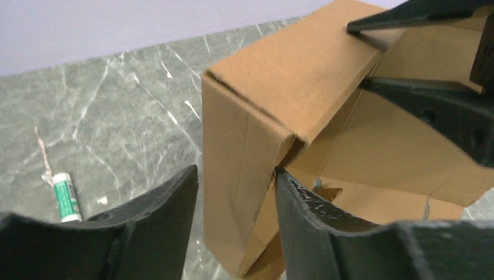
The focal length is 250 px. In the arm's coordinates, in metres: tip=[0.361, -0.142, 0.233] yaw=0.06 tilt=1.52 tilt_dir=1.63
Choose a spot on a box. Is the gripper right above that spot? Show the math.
Box: at (292, 118)
Going straight down, the gripper lands at: (236, 171)
Error right in the image ≈ 0.018 m
Error up in the image ≈ 0.005 m
Image right, in the arm's axes = (cos(yaw), sin(yaw)) = (cos(0.06), sin(0.06)) = (0.998, 0.060)
Image up, in the arm's axes = (-sin(yaw), cos(yaw)) = (-0.060, 0.998)
Move = error right × image right + error up × image up = 0.018 × (0.998, 0.060) + 0.005 × (-0.060, 0.998) = (0.018, 0.006) m
New position = tip + move = (0.361, -0.142) + (0.018, 0.006) = (0.379, -0.136) m
Length of the move = √(0.018² + 0.006²) = 0.019 m
Lined up (within 0.02 m)? 0.019 < 0.02, so yes
